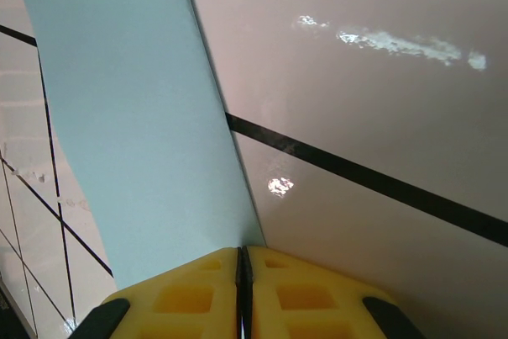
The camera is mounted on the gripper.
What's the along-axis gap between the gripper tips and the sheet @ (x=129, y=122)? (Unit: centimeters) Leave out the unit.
4.0

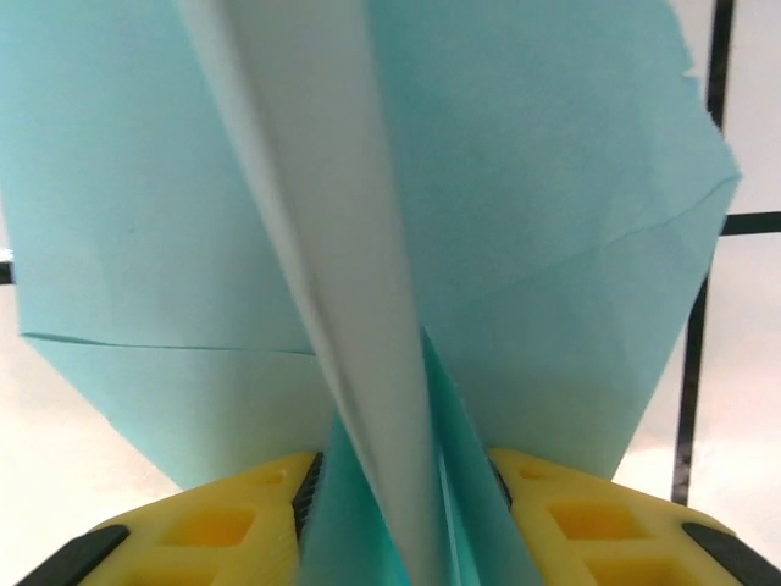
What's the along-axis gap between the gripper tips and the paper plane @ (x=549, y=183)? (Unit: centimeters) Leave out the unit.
1.7

